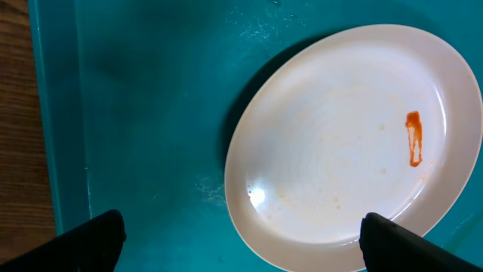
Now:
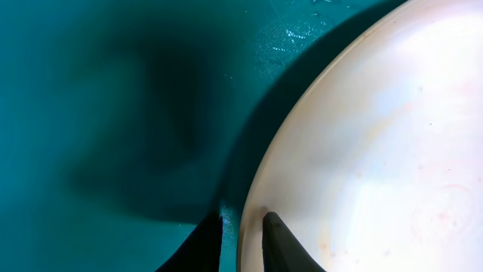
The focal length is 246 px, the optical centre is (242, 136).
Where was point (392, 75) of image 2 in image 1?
[321, 95]
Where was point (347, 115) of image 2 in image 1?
[298, 118]
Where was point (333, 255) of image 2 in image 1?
[295, 196]
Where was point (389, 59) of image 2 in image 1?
[319, 87]
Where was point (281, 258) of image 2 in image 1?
on the gripper
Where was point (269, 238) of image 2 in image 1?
on the gripper
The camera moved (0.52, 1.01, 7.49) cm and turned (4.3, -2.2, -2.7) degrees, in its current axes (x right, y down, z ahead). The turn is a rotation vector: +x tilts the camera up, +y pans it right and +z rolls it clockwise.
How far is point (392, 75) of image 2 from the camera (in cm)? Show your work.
Match in image 1: (321, 95)
Lens distortion: small
With the camera's turn undone = (321, 95) rotated by (-4.3, 2.2, 2.7) degrees = (332, 117)
Shift in x = 332 - 392 = -60 px
Pixels from centre = 332 - 242 = 90 px
Depth = (focal length * move right - pixels from centre * move ahead) / shift = (246 * 0.52 - 90 * 7.49) / (-60) = (127.92 - 674.1) / (-60) = -546.18 / (-60) = 9.1 cm
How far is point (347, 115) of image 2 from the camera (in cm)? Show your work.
Match in image 1: (298, 118)
Lens distortion: small
With the camera's turn undone = (298, 118) rotated by (-4.3, 2.2, 2.7) degrees = (308, 139)
Shift in x = 308 - 347 = -39 px
Pixels from centre = 308 - 242 = 66 px
Depth = (focal length * move right - pixels from centre * move ahead) / shift = (246 * 0.52 - 66 * 7.49) / (-39) = (127.92 - 494.34) / (-39) = -366.42 / (-39) = 9.4 cm
